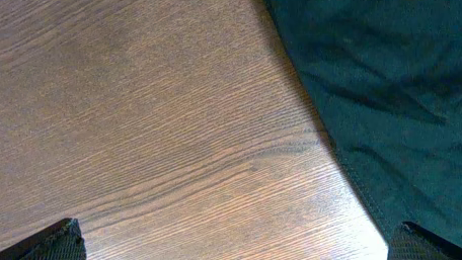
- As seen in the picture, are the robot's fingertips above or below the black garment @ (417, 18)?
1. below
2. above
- 1
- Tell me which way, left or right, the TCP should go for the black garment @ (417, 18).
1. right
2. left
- 1
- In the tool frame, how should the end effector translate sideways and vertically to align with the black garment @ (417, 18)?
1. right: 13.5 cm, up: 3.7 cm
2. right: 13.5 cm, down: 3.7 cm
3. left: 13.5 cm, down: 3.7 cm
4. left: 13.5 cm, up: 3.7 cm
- 1
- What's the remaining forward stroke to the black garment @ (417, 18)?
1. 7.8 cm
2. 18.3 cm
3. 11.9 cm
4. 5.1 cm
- 2
